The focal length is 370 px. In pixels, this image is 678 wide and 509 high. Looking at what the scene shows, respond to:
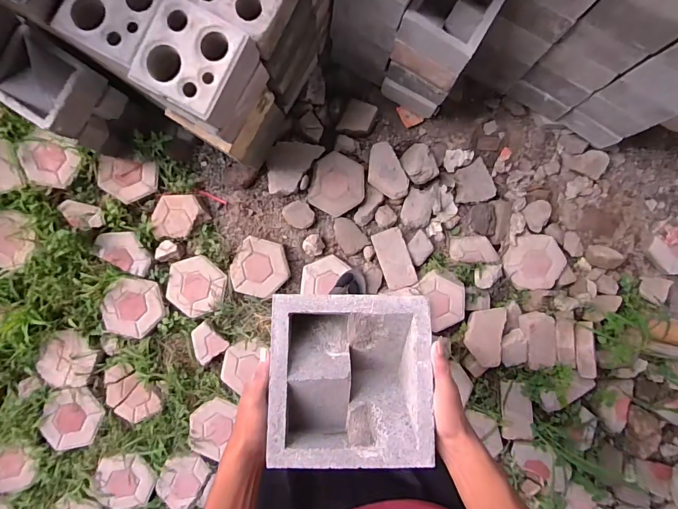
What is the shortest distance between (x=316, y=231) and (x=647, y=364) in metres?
1.39

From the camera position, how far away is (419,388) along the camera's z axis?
0.45 metres

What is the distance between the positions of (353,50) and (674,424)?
193.9 centimetres

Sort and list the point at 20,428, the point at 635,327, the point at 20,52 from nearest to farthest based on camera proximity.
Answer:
the point at 20,52
the point at 20,428
the point at 635,327

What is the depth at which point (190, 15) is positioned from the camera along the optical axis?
770mm

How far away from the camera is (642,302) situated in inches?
55.90

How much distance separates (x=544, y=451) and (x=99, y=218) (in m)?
1.83

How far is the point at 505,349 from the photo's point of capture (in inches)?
55.34

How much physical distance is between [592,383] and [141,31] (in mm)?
1801

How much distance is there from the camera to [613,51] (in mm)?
959

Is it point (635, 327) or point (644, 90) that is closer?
point (644, 90)

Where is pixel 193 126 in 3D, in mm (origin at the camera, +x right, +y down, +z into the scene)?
(-387, -340, 976)

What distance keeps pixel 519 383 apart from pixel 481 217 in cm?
65.2

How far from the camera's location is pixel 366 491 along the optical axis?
547mm

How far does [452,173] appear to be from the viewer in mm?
1353

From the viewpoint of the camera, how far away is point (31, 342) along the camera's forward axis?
47.65 inches

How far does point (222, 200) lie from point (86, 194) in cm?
47.1

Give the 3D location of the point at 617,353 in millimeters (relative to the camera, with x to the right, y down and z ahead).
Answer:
(1043, 371, 1379)

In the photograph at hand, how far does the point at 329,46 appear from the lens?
48.66 inches

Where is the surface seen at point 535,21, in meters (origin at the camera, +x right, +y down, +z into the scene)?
(0.525, -0.621, 0.986)

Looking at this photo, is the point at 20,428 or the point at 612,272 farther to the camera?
the point at 612,272

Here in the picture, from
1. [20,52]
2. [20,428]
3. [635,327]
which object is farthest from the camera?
[635,327]

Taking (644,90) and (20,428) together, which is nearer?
(644,90)
